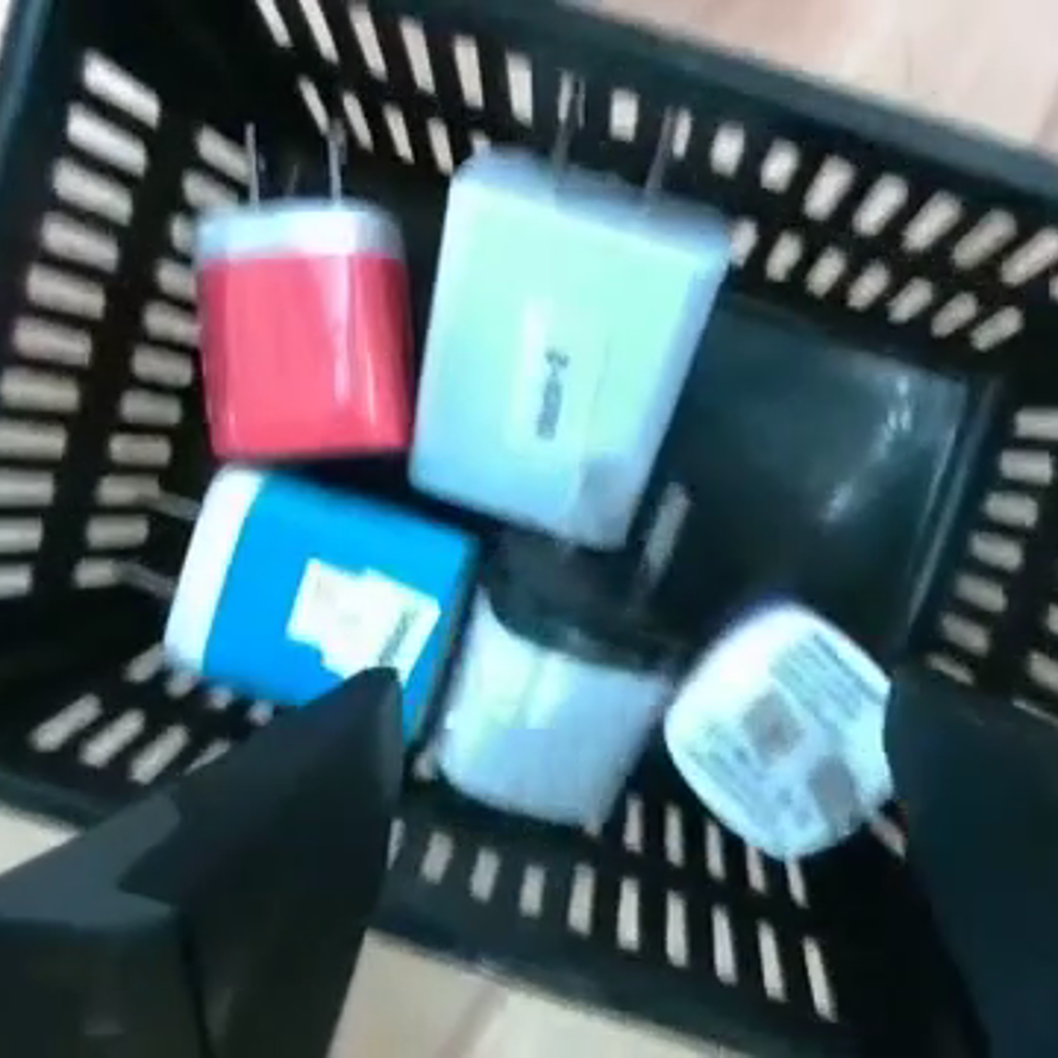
Q: From this vantage point, how far off is the red block located at column 312, row 342? Use a full sentence.
A: The distance from the camera to the red block located at column 312, row 342 is 13.1 centimeters.
Q: In the real world, how wide is the white block located at column 562, row 348? Use a full sentence.
A: To fit around the white block located at column 562, row 348, the fingers should spread 3.4 centimeters.
Q: Tell me how far into the scene the blue block located at column 312, row 601 sits, measured from the camera. Use a full sentence.
A: The camera depth at the blue block located at column 312, row 601 is 13.1 centimeters.
Q: Longest visible extent of the white block located at column 562, row 348? Use a full sentence.
A: The longest visible dimension of the white block located at column 562, row 348 is 4.8 centimeters.
Q: How distant is the white block located at column 562, row 348 from the red block located at column 312, row 342? Use a full sentence.
A: The white block located at column 562, row 348 lies at a distance from the red block located at column 312, row 342 of about 3.5 centimeters.
